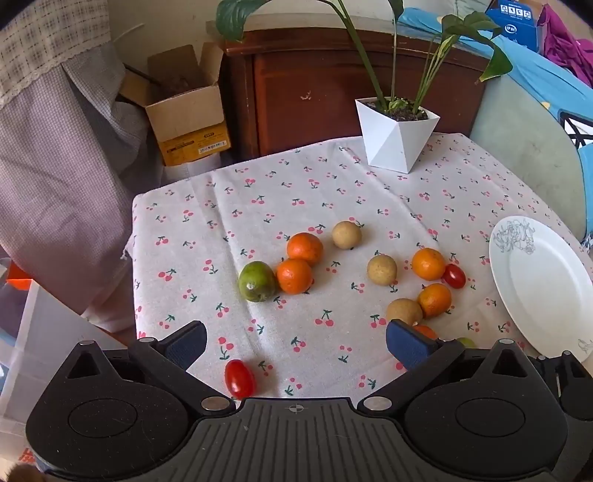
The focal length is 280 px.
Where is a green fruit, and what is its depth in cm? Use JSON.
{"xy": [256, 278], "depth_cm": 21.0}
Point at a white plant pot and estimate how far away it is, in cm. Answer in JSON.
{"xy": [394, 144], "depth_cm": 31.1}
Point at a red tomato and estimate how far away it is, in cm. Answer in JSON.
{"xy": [239, 380], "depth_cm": 16.8}
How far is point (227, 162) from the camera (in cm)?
52.4
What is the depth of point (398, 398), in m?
0.062
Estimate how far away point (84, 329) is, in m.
0.282
